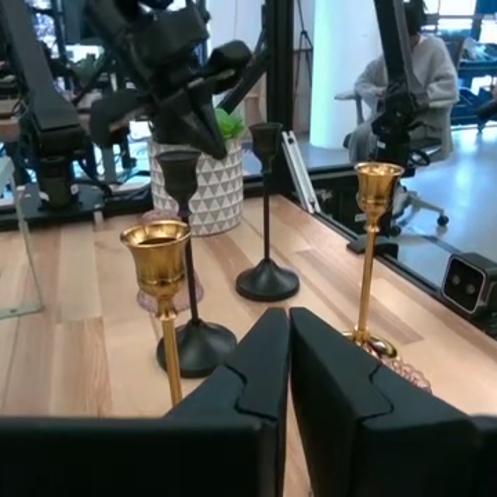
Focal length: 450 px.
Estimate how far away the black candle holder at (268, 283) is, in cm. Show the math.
Actual span ≈ 17.6 cm
Edges: (267, 123), (267, 301)
Apparent span = 301 - 123 = 178 px
Depth = focal length · actual span / apparent span = 450 · 17.6 / 178 = 44.5 cm
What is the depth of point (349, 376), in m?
0.070
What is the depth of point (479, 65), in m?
4.045
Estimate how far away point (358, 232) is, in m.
0.864
